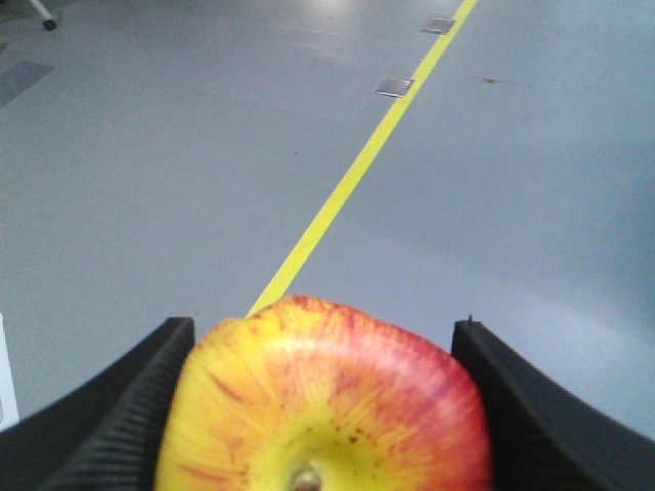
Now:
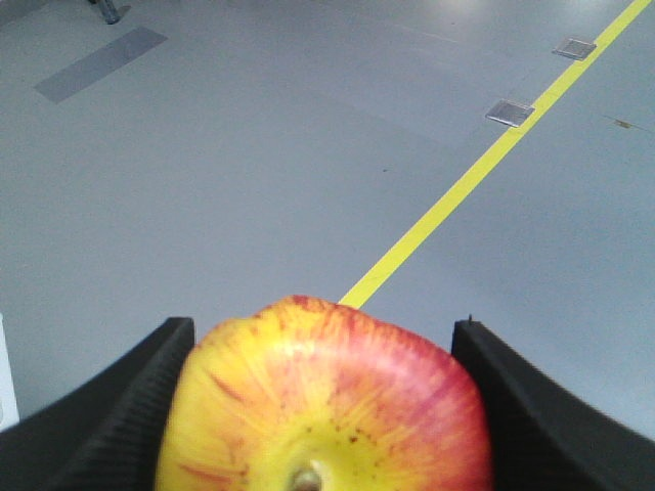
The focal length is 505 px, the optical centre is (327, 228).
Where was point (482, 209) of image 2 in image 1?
[387, 170]
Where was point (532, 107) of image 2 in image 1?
[413, 79]
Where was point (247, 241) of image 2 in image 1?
[179, 239]
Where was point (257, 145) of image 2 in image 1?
[170, 152]
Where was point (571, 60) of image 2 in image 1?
[437, 35]
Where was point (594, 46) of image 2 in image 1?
[453, 21]
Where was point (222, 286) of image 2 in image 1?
[164, 283]
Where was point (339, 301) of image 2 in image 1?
[278, 271]
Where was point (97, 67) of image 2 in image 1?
out of view
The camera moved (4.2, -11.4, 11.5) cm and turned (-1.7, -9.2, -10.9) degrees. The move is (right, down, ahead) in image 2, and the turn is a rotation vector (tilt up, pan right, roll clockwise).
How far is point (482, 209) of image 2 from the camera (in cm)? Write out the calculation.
In image 1: (387, 170)
Lens distortion: small
Corrected for the turn = (387, 170) rotated by (1.7, 9.2, 10.9) degrees = (483, 173)
Parallax in y = 173 − 209 = -36 px
Pixels from centre = 173 − 228 = -55 px
Depth = (focal length × move down − pixels from centre × move ahead) / parallax = (505 × (-11.4) − (-55) × 11.5) / (-36) = (-5757 − (-632.5)) / (-36) = -5124.5 / (-36) = 142.3 cm
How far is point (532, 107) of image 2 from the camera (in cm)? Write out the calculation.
In image 1: (413, 79)
Lens distortion: small
Corrected for the turn = (413, 79) rotated by (1.7, 9.2, 10.9) degrees = (530, 83)
Parallax in y = 83 − 107 = -24 px
Pixels from centre = 83 − 228 = -145 px
Depth = (focal length × move down − pixels from centre × move ahead) / parallax = (505 × (-11.4) − (-145) × 11.5) / (-24) = (-5757 − (-1667.5)) / (-24) = -4089.5 / (-24) = 170.4 cm
